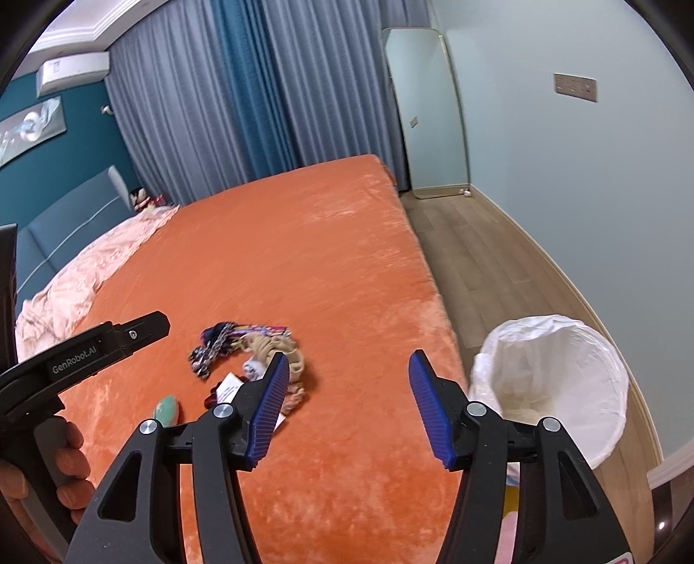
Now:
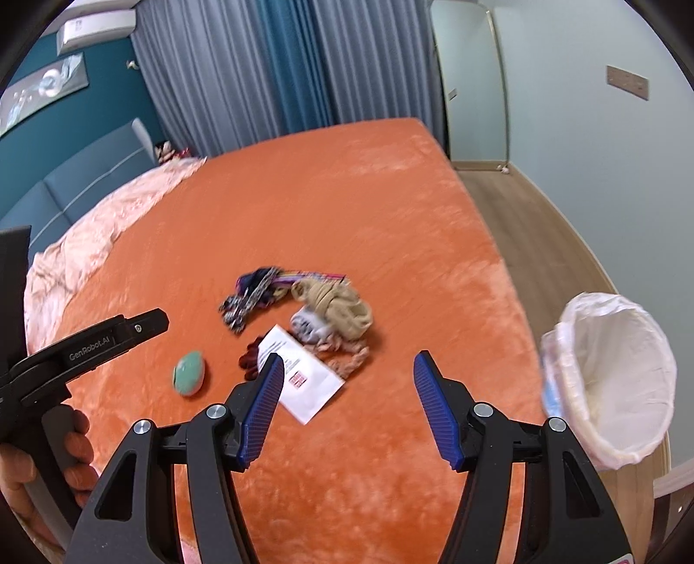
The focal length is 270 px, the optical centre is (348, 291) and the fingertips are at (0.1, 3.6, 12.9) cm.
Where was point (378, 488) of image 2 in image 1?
[313, 503]
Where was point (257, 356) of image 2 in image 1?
[217, 398]
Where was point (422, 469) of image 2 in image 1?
[349, 487]
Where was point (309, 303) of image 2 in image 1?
[254, 353]
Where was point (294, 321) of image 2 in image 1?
[245, 368]
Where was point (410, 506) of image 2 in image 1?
[340, 518]
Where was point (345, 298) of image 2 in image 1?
[281, 349]
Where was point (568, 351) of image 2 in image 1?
[484, 381]
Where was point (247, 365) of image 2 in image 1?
[210, 405]
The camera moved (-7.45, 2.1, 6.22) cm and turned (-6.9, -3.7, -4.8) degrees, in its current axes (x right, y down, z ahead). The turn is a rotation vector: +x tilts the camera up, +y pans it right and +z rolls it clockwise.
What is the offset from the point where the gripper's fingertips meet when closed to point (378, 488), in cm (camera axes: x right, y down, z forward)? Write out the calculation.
Same point in image 1: (313, 503)
Lens distortion: too large to triangulate
Estimated depth ≈ 21.4 cm
Right of the camera ≈ 3.0 cm
Down from the camera ≈ 19.6 cm
Offset = (right, down, depth) - fingertips = (3.0, 19.6, 21.4) - (0.1, 3.6, 12.9) = (2.9, 16.0, 8.5) cm
Would the fingertips close on that exact spot? no
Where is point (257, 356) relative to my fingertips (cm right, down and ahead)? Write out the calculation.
Same point in image 1: (217, 398)
Lens distortion: too large to triangulate
Estimated depth ≈ 33.4 cm
Right of the camera ≈ -12.0 cm
Down from the camera ≈ 8.6 cm
Offset = (right, down, depth) - fingertips = (-12.0, 8.6, 33.4) - (0.1, 3.6, 12.9) = (-12.1, 5.0, 20.5) cm
Would the fingertips close on that exact spot? no
